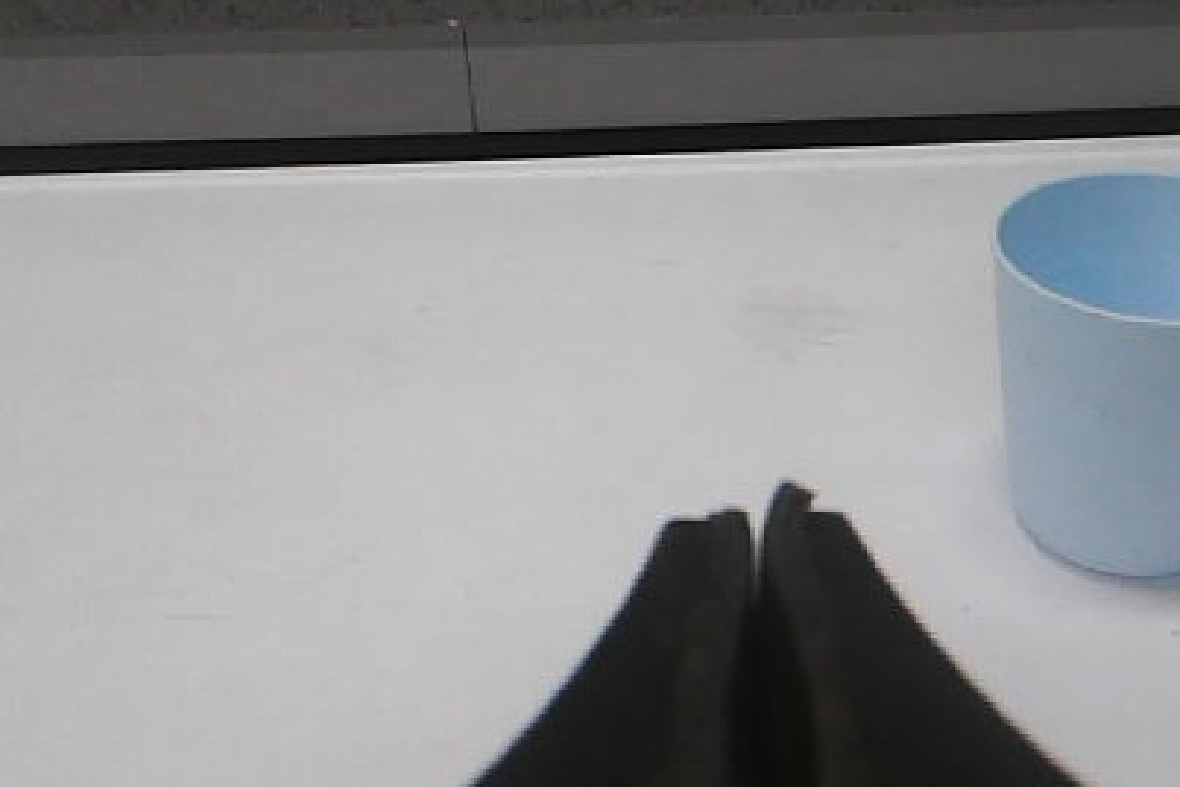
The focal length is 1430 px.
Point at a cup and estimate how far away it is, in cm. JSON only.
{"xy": [1152, 375], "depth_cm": 32.2}
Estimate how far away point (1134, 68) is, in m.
0.572
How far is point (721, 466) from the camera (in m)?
0.401
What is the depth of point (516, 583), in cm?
36.0
